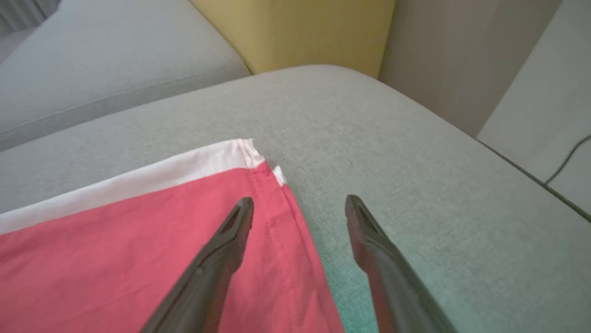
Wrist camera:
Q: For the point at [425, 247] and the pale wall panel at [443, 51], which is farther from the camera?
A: pale wall panel at [443, 51]
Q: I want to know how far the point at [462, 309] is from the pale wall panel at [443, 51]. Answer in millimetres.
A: 507
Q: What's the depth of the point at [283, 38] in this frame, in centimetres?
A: 42.6
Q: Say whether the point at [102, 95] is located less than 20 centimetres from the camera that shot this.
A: No
